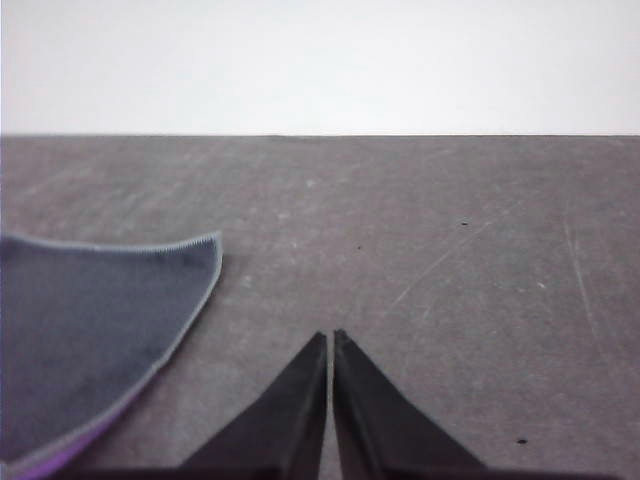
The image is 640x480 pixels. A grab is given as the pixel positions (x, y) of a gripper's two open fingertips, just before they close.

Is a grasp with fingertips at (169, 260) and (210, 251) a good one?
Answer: No

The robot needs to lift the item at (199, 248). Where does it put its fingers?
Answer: [[157, 269], [243, 243]]

